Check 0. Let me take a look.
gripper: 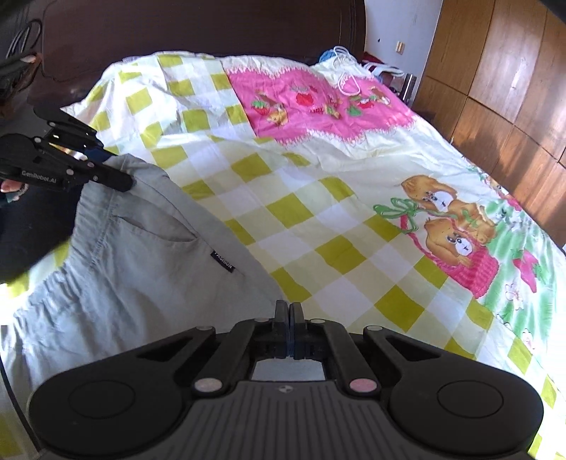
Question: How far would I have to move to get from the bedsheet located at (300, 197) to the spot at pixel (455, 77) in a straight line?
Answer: approximately 78.9 in

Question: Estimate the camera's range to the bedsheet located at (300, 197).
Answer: approximately 17.2 in

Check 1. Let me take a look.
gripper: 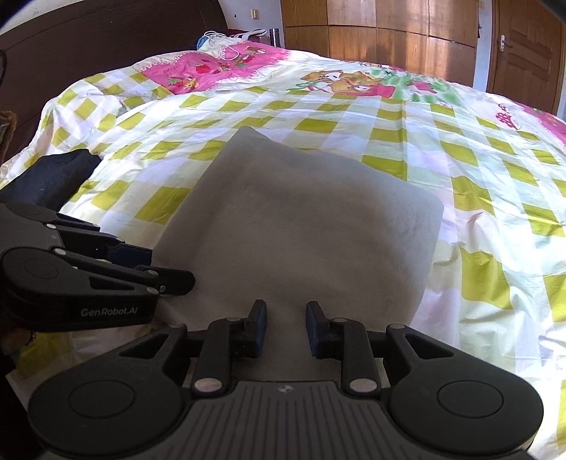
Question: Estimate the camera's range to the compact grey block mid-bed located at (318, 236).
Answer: approximately 6.9 in

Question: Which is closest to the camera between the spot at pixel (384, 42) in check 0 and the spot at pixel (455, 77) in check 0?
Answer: the spot at pixel (384, 42) in check 0

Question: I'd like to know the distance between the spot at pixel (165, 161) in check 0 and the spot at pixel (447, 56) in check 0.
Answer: approximately 86.0 in

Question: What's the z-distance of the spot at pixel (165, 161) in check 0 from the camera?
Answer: approximately 17.0 in

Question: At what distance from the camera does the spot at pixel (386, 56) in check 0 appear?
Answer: approximately 51.4 in

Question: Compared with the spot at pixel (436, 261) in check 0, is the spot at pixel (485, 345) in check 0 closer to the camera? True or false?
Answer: true

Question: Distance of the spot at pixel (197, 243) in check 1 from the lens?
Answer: approximately 7.2 in

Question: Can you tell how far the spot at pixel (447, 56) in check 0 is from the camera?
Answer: approximately 53.2 in

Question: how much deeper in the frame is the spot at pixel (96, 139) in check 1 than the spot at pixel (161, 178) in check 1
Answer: approximately 6.7 in

